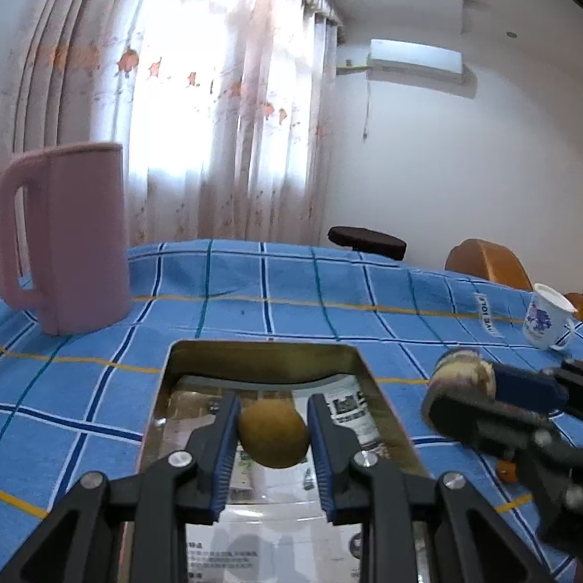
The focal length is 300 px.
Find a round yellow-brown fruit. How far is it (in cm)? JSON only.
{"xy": [272, 431], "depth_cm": 10.1}
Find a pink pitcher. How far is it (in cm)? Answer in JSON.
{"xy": [75, 218], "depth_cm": 24.3}
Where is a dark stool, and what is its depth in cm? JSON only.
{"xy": [364, 240], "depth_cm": 195.9}
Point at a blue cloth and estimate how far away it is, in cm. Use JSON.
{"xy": [72, 402], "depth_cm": 19.6}
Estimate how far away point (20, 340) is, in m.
0.253
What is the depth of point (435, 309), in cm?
41.9
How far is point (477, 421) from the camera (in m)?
0.084
